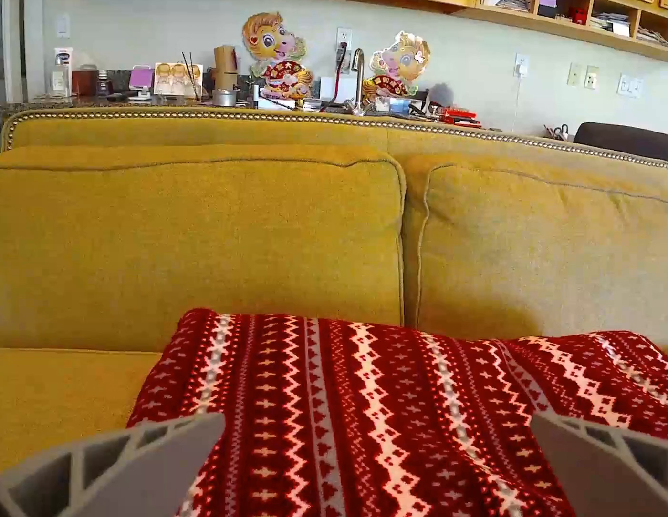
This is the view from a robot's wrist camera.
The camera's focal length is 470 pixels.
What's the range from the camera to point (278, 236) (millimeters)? I'd estimate 626 mm.
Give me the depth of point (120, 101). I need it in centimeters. Close to 172.1 cm.
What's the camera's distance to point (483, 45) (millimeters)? It's about 2166 mm away.
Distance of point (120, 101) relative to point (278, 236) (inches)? Somewhere around 56.0 in.
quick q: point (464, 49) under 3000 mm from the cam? yes
